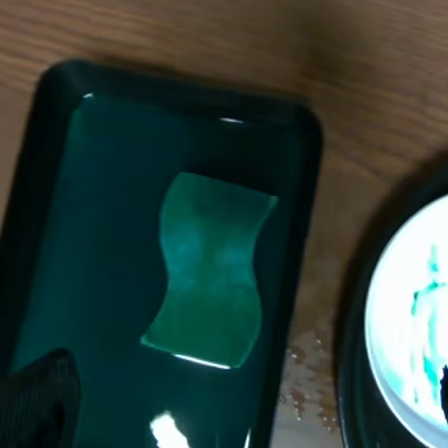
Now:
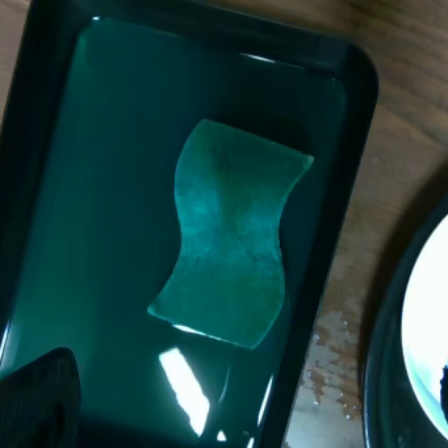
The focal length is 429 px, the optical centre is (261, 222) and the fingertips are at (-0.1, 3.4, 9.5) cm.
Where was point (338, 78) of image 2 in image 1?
[291, 131]
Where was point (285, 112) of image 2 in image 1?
[251, 162]
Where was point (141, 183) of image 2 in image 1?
[130, 230]
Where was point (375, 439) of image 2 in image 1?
[354, 445]
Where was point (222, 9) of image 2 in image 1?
[190, 84]
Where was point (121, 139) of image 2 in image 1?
[111, 194]
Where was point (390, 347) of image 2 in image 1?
[360, 360]
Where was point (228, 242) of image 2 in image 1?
[209, 275]
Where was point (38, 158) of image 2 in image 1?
[41, 214]
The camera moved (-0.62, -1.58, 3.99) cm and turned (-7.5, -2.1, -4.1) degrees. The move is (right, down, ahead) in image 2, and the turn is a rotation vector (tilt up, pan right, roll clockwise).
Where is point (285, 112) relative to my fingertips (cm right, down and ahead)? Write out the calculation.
In image 1: (251, 162)
Lens distortion: small
Without the rotation = (251, 162) rotated by (7.5, 2.1, 4.1) degrees = (273, 103)
Disparity in x = 273 − 285 = -12 px
Pixels from centre = 273 − 261 = 12 px
Depth = (focal length × move right − pixels from centre × move ahead) ÷ disparity = (429 × (-0.62) − 12 × 3.99) ÷ (-12) = (-265.98 − 47.88) ÷ (-12) = -313.86 ÷ (-12) = 26.2 cm
Right of the camera = (x − centre x) × depth ÷ focal length = (285 − 261) × 26.2 ÷ 429 = 1.5 cm
Down from the camera = (y − centre y) × depth ÷ focal length = (112 − 222) × 26.2 ÷ 429 = -6.7 cm
From the fingertips = (right, down, depth) − fingertips = (1.5, -6.7, 26.2) − (-0.1, 3.4, 9.5) = (1.6, -10.1, 16.7) cm
Between the fingers? no
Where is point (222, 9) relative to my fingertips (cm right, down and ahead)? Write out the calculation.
In image 1: (190, 84)
Lens distortion: small
Without the rotation = (190, 84) rotated by (7.5, 2.1, 4.1) degrees = (215, 15)
Disparity in x = 215 − 222 = -7 px, too small to triangulate
Depth ≈ 22.2 cm
Right of the camera = (x − centre x) × depth ÷ focal length = (222 − 261) × 22.2 ÷ 429 = -2.0 cm
Down from the camera = (y − centre y) × depth ÷ focal length = (9 − 222) × 22.2 ÷ 429 = -11.0 cm
From the fingertips = (right, down, depth) − fingertips = (-2.0, -11.0, 22.2) − (-0.1, 3.4, 9.5) = (-1.9, -14.4, 12.7) cm
Between the fingers? no
